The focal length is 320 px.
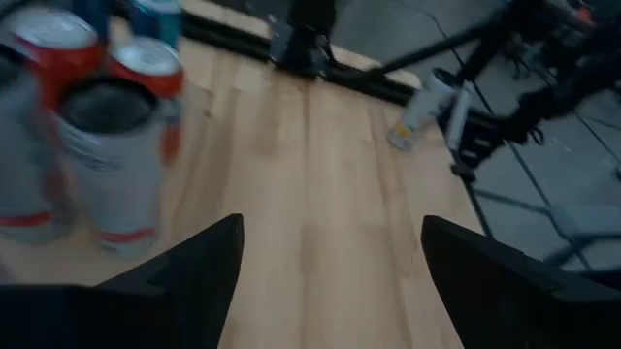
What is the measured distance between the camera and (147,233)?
10.71 inches

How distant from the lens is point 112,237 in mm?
257

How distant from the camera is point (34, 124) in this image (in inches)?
7.67

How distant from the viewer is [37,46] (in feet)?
0.814

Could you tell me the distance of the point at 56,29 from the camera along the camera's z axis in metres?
0.264

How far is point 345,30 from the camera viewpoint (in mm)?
3097

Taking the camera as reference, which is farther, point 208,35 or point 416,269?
point 208,35

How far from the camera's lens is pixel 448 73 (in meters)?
0.553

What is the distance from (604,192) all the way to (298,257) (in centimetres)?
355.4

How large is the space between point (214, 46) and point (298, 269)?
492 millimetres

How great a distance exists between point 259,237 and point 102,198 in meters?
0.207

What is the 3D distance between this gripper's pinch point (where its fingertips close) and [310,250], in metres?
0.309

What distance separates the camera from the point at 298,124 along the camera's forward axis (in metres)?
0.569

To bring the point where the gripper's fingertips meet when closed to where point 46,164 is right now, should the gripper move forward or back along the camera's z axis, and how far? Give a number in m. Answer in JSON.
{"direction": "forward", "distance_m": 0.107}

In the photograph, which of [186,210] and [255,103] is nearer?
[186,210]

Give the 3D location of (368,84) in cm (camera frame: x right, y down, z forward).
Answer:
(12.8, -21.4, 72.2)

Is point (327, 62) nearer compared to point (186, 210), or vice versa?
point (186, 210)

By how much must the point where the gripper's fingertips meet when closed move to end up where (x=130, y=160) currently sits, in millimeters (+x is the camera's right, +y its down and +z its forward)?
(-123, -30, 85)

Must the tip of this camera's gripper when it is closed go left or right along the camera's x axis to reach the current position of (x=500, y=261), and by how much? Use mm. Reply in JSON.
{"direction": "right", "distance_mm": 34}

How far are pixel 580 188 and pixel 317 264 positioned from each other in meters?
3.235

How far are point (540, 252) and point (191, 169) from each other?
7.364ft

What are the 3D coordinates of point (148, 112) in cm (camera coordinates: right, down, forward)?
(-10.4, -4.1, 19.8)

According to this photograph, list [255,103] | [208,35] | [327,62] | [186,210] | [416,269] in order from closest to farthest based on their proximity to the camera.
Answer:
[186,210] < [416,269] < [255,103] < [208,35] < [327,62]

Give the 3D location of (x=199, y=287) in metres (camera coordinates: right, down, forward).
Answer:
(-0.025, 0.024, 0.069)

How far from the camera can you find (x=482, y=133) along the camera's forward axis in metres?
0.812

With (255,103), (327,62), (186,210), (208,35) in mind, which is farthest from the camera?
(327,62)

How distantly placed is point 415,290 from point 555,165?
3.146 m
